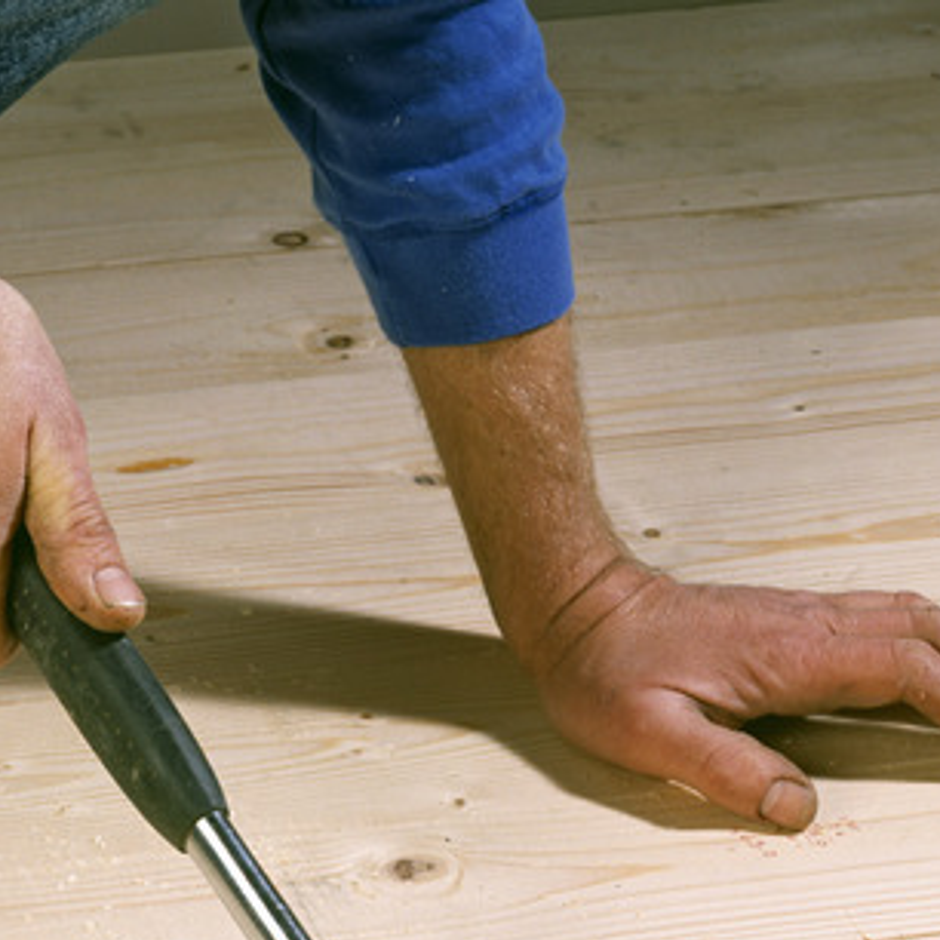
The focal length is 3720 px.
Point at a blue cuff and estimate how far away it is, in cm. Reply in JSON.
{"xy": [468, 278], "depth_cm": 143.1}
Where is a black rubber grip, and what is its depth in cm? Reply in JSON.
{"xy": [115, 705], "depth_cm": 117.7}
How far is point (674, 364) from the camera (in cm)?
175.8
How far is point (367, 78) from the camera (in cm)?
140.7
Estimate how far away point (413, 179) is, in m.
1.41
